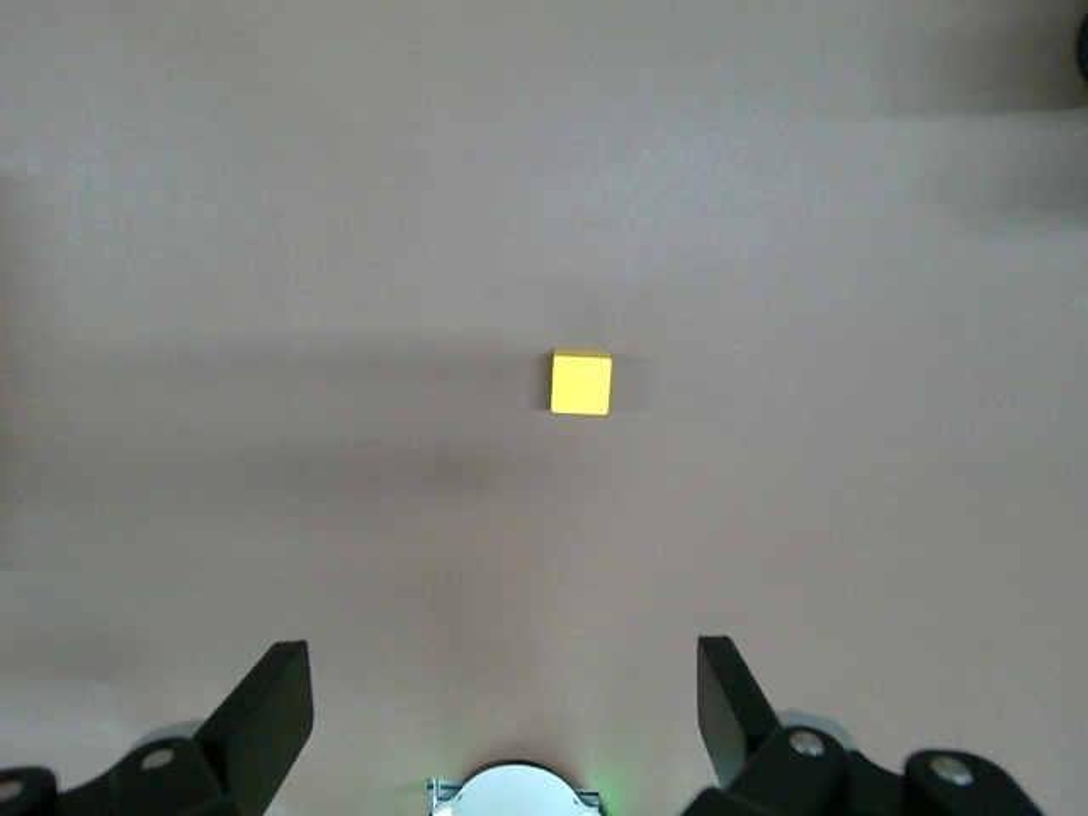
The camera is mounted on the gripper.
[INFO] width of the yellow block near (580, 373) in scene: 48 millimetres
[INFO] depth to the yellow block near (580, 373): 560 millimetres
